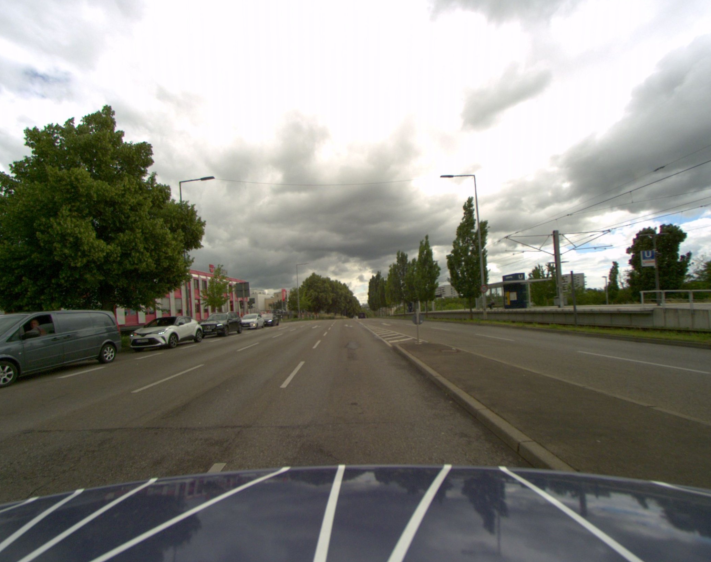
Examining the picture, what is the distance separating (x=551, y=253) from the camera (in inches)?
1051

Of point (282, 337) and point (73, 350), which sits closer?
point (73, 350)

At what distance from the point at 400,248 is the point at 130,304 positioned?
3880 centimetres

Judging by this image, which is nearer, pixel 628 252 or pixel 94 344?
pixel 94 344

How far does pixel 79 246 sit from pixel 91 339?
15.1ft

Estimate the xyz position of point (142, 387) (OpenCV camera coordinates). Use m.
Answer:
(-4.93, 2.46, 6.89)

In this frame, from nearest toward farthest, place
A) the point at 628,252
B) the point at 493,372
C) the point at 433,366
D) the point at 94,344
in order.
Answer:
1. the point at 493,372
2. the point at 433,366
3. the point at 94,344
4. the point at 628,252

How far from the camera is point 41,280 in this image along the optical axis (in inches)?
502

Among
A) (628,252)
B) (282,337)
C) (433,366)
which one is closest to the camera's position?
(433,366)

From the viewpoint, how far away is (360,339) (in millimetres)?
15926

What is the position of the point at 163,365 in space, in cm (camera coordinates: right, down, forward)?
(-621, 273, 971)

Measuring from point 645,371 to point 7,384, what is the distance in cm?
1471

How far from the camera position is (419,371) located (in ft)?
23.5

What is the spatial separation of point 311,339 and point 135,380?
9376 millimetres

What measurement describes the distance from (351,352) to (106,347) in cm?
843

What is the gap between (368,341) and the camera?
14.8 meters

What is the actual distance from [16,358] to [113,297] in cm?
1035

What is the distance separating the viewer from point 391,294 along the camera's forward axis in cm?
5355

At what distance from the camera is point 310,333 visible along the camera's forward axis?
20955 mm

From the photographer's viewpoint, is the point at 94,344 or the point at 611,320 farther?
the point at 611,320

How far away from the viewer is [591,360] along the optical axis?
8.58 metres

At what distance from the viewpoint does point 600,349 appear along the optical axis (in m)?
10.4

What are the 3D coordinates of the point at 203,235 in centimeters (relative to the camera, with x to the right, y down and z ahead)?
(-883, -257, 1821)
